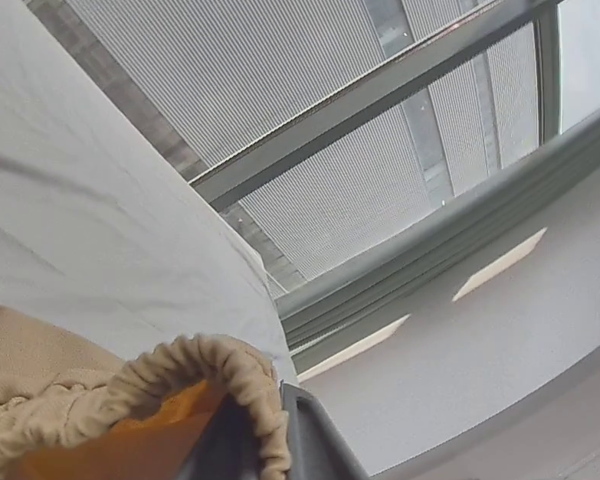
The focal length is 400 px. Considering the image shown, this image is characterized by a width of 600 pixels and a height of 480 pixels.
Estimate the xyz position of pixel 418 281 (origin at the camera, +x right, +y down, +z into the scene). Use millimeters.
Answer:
(617, 222, 2069)

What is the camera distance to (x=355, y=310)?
2.044 metres

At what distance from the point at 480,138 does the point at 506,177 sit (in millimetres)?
249

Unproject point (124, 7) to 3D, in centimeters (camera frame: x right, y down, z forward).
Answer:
(-50.6, -67.0, 95.9)

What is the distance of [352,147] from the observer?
149.9 cm

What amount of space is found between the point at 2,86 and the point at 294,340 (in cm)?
179.1

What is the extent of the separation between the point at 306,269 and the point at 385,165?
616 millimetres

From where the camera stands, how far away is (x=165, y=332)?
0.723m

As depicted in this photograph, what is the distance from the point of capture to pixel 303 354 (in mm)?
2177

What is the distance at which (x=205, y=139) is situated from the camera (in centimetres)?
138.9

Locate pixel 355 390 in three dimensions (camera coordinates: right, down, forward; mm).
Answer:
(294, 782, 2024)

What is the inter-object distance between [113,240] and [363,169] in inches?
44.27

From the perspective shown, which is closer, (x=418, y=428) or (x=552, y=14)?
(x=552, y=14)

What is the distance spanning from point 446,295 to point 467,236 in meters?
0.341

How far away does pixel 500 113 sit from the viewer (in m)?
1.684

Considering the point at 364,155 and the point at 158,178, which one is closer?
the point at 158,178

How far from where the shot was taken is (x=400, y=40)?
136.7 cm

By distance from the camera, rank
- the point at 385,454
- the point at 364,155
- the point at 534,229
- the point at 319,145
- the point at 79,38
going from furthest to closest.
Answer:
the point at 534,229, the point at 385,454, the point at 364,155, the point at 319,145, the point at 79,38

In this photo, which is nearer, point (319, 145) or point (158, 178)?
point (158, 178)

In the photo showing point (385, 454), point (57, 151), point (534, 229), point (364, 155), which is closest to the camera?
point (57, 151)

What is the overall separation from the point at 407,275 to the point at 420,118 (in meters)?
0.814

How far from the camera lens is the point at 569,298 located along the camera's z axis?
5.945 feet

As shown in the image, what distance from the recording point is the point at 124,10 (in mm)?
965
